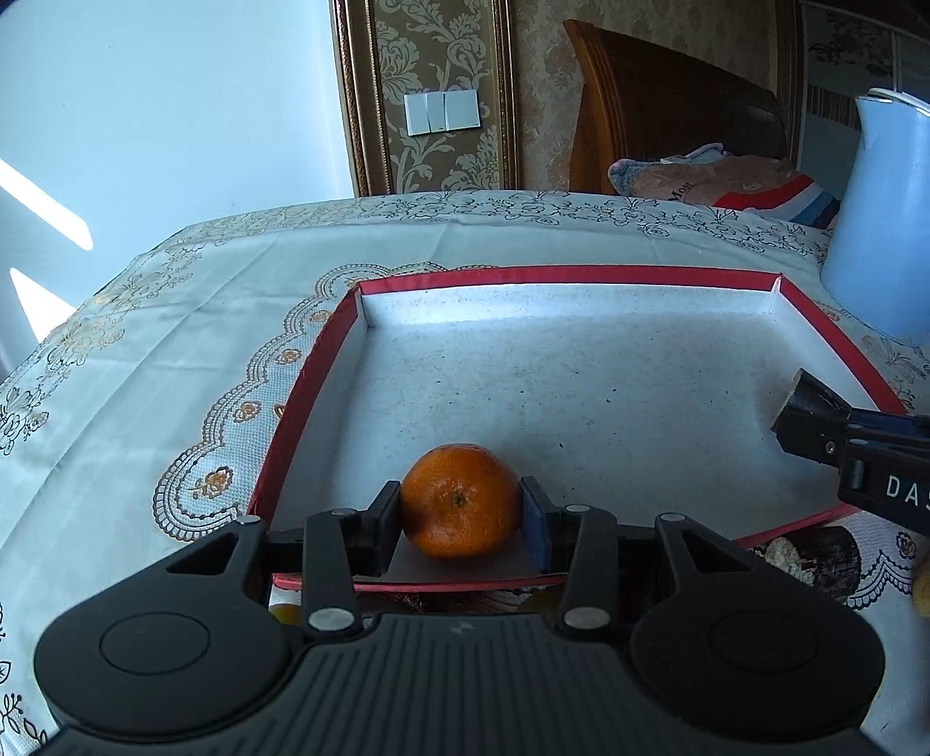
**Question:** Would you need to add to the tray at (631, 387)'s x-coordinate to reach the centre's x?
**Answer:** no

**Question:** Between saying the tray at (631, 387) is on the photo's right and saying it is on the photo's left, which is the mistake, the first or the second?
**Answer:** the second

